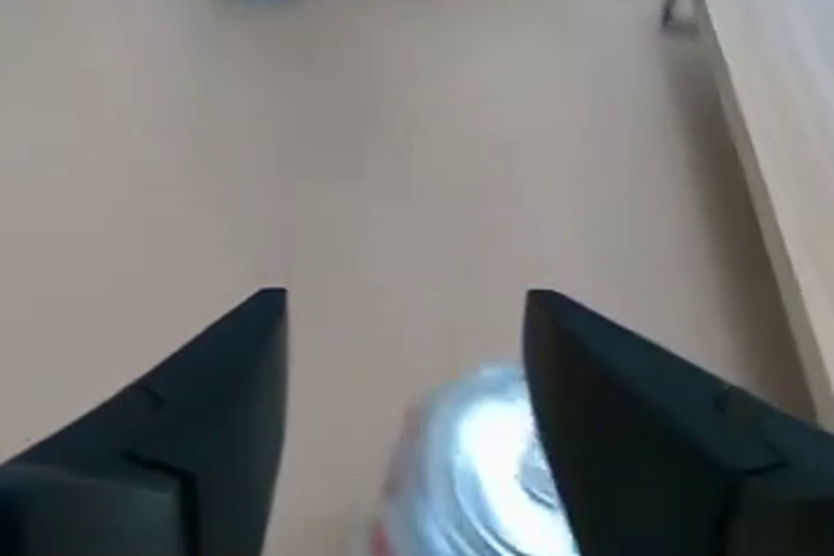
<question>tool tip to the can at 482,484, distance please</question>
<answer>65 mm</answer>
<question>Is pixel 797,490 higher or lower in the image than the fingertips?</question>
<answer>lower</answer>
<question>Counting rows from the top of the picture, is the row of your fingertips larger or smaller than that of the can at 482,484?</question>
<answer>smaller</answer>
